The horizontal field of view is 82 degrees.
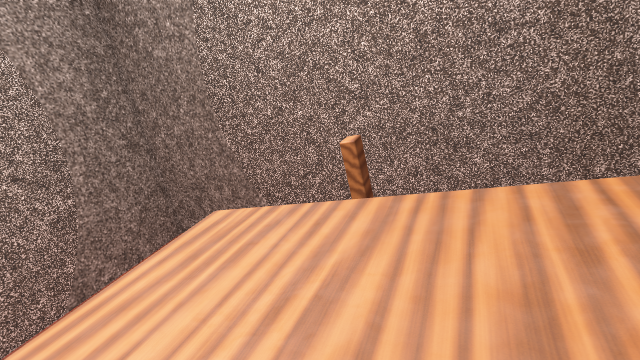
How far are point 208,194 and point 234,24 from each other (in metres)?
1.26

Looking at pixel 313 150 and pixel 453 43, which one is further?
pixel 313 150

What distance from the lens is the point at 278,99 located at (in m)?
2.34

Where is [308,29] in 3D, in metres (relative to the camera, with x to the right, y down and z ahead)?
(-0.066, -0.869, 2.114)

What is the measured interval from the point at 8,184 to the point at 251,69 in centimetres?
149.9

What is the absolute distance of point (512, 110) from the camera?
189.0 centimetres

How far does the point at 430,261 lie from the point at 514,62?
174.8 centimetres

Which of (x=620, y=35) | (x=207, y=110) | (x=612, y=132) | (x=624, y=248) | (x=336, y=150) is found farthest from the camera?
(x=207, y=110)

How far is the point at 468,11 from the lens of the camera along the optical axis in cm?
180.6

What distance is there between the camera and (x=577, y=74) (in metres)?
1.74

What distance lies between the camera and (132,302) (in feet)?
1.67

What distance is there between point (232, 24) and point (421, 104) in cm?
125.5

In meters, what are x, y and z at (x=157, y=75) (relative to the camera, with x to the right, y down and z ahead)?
(-1.157, -0.744, 2.606)

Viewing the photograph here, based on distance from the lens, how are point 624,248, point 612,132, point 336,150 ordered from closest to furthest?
point 624,248
point 612,132
point 336,150

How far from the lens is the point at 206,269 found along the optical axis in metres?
0.55

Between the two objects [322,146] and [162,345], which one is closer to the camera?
[162,345]

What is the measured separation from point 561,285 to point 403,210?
0.869 ft

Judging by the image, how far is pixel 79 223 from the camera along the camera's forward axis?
7.637ft

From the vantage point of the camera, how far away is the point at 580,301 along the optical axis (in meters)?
0.32

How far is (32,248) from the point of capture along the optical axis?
2.08 meters

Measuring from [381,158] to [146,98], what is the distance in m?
1.79

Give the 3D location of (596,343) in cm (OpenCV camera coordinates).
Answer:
(21.0, 12.4, 27.8)

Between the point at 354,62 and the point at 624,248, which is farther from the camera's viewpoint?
the point at 354,62
